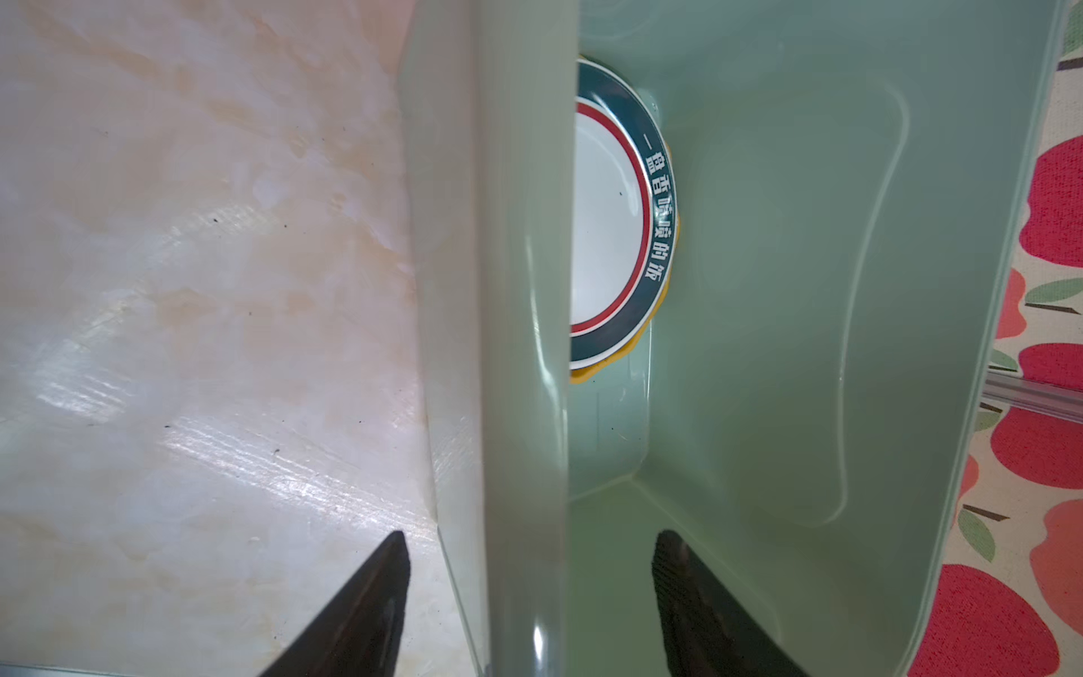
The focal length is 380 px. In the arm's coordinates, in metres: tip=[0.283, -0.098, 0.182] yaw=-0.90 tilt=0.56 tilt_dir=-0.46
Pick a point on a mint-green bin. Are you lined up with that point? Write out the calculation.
Mint-green bin: at (855, 391)
Where the gripper would land: (530, 550)
Gap right in the image ≈ 0.220 m
Gap up in the image ≈ -0.009 m (measured in the arm's xy plane; from this camera angle, the point appears above the landing spot)
Image right, in the arm's axes = (cos(yaw), sin(yaw)) = (cos(-0.90), sin(-0.90)) = (0.622, -0.783)
Image up, in the arm's axes = (-sin(yaw), cos(yaw)) = (0.783, 0.622)
Move = gap right × image right + gap up × image up = 0.220 × (0.622, -0.783) + (-0.009) × (0.783, 0.622) = (0.130, -0.178) m
New position = tip + move = (0.283, -0.098) + (0.130, -0.178) = (0.413, -0.276) m
Distance to move = √(0.130² + (-0.178)²) = 0.220 m
Lined up (within 0.02 m)? 0.220 ≥ 0.02, so no
